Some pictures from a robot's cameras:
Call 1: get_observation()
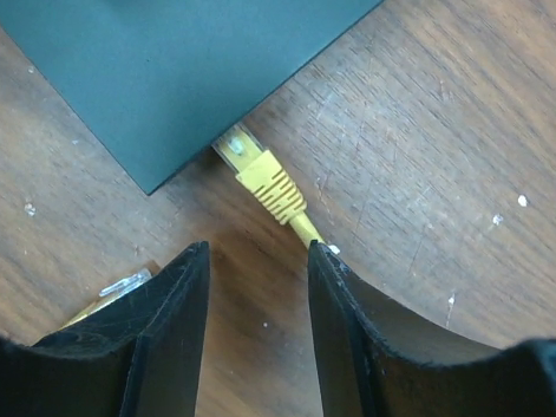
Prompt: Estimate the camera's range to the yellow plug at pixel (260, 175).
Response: It's 14.3 centimetres away.

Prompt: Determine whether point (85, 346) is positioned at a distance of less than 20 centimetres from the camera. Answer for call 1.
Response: yes

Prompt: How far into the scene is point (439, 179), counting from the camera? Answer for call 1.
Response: Somewhere near 16.1 centimetres.

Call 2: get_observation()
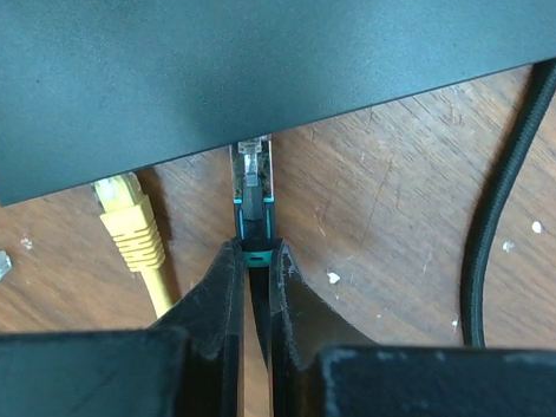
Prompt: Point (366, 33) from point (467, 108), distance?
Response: approx 4.9 centimetres

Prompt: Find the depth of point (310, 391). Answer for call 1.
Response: The depth is 17.3 centimetres.

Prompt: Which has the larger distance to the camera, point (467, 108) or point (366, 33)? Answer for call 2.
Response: That's point (467, 108).

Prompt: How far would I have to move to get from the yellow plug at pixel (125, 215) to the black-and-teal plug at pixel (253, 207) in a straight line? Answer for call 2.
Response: About 3.8 centimetres apart.

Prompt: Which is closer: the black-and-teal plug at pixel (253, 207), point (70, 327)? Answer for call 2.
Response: The black-and-teal plug at pixel (253, 207) sits closer.

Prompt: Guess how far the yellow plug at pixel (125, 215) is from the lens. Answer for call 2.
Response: I'd say 13.4 centimetres.

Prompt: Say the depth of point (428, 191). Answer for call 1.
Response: Estimated at 16.2 centimetres.

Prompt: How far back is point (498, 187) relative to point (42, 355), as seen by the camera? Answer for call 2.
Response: My estimate is 11.2 centimetres.

